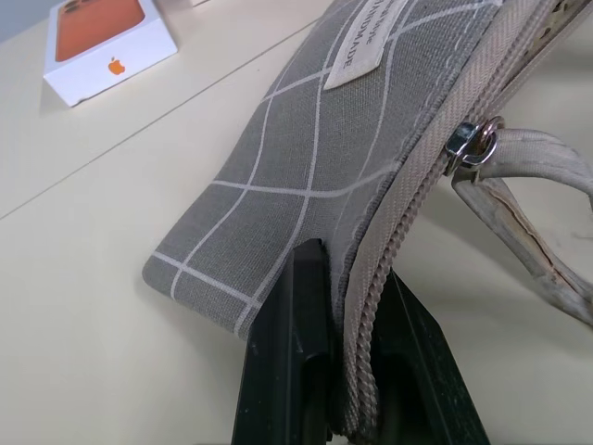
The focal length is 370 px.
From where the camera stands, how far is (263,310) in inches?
2.68

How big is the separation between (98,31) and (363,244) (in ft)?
1.002

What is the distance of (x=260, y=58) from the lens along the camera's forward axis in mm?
245

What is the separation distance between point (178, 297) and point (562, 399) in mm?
116

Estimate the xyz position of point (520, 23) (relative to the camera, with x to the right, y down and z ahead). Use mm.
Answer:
(42, -37, 67)

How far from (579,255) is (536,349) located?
0.110 ft

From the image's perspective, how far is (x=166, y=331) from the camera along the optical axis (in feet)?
0.431

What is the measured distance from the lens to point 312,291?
67mm

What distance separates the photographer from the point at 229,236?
128 mm

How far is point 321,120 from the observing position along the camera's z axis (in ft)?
0.394

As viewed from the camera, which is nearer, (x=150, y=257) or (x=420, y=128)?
(x=420, y=128)

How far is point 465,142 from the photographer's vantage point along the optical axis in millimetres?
67

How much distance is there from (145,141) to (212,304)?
0.146m

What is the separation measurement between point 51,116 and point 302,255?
29.4cm

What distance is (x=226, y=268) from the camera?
0.120 m

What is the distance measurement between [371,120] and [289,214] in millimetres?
38

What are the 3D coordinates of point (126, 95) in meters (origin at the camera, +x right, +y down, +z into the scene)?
(-0.124, -0.094, 0.266)

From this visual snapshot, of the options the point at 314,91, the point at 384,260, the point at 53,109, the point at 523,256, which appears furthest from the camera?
the point at 53,109

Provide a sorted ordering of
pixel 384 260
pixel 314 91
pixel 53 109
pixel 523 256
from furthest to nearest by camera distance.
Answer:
pixel 53 109 → pixel 314 91 → pixel 523 256 → pixel 384 260

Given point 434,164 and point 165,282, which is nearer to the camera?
point 434,164

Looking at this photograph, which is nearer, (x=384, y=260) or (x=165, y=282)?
(x=384, y=260)

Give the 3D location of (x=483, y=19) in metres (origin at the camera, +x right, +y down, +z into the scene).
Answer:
(0.038, -0.042, 0.074)

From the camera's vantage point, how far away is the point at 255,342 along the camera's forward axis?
0.062m
